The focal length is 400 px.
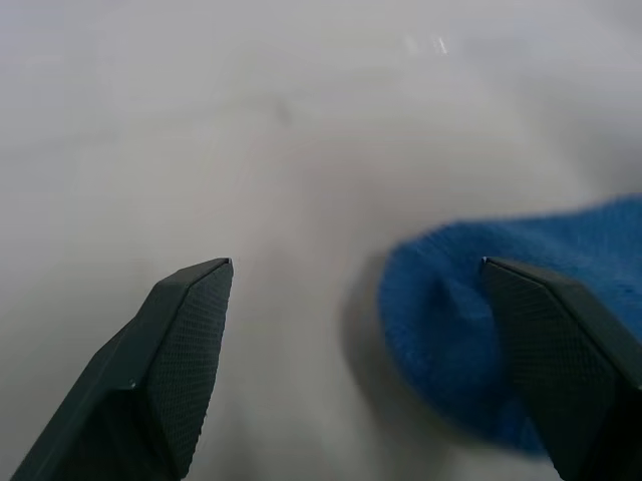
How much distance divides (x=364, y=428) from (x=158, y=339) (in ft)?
0.19

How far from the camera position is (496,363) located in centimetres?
9.4

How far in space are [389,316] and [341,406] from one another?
0.03m

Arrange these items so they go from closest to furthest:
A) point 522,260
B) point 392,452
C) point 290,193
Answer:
point 392,452 < point 522,260 < point 290,193

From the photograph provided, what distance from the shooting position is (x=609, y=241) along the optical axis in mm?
132

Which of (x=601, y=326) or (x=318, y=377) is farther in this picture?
(x=318, y=377)

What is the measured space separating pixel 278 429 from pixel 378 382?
2.8 centimetres

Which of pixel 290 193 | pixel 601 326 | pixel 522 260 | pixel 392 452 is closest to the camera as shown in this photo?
pixel 601 326

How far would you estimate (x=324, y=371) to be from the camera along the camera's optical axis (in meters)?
0.10

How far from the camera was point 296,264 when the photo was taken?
12.3 centimetres

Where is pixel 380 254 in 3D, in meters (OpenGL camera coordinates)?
(0.019, -0.004, -0.127)

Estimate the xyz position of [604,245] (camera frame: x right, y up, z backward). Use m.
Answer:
(0.094, -0.001, -0.131)

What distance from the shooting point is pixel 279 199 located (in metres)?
0.14

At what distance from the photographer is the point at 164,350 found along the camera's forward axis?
6.3cm

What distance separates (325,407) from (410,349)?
0.087 feet

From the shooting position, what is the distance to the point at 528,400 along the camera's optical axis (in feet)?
0.25

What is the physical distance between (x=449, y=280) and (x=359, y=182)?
2.09 inches

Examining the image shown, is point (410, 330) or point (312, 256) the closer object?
point (410, 330)

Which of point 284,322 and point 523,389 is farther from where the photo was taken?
point 284,322

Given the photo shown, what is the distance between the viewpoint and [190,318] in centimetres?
7.3

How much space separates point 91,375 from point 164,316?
1.4cm

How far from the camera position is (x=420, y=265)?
0.12m

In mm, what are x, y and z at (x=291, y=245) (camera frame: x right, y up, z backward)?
(-10, -1, -128)
